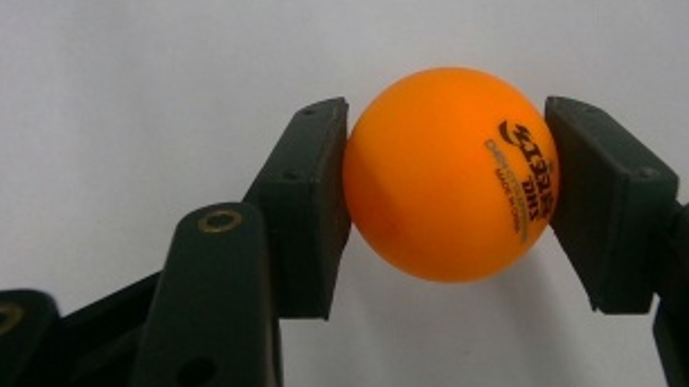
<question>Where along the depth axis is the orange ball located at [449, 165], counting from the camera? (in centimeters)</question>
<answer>8.5 centimeters.</answer>
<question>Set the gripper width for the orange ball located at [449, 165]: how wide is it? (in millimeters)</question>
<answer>40 millimeters.</answer>
